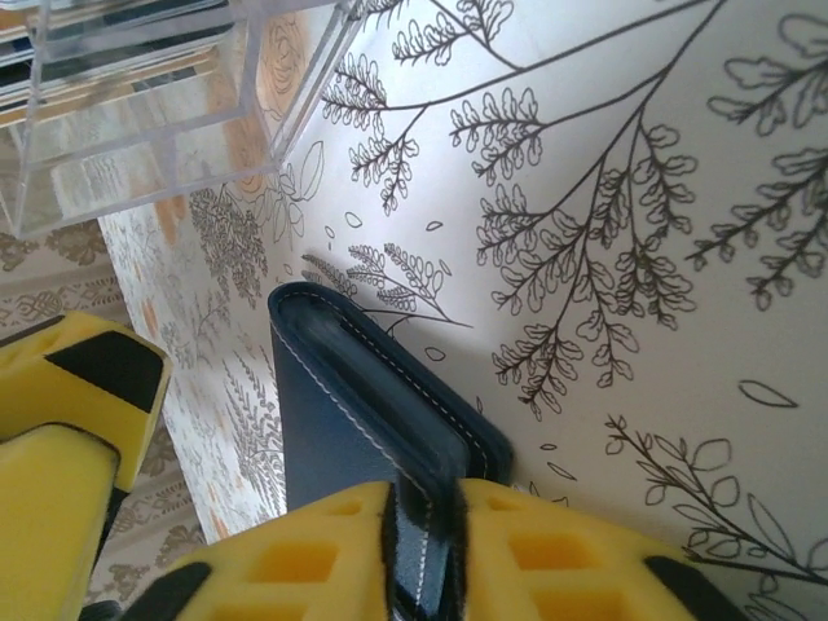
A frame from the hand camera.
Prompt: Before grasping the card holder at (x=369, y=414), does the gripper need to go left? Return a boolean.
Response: True

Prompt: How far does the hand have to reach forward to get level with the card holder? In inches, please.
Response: 0.6

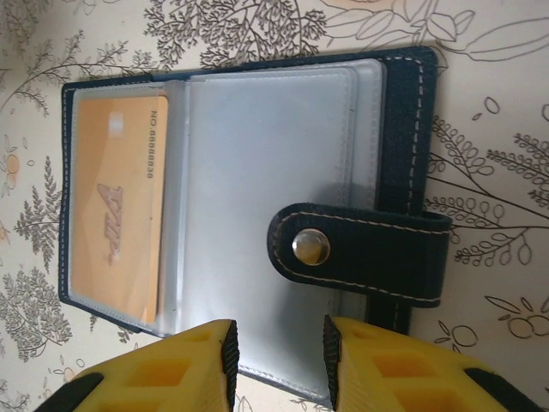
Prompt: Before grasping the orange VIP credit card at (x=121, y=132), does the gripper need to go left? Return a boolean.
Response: True

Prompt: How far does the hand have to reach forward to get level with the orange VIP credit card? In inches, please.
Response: 2.6

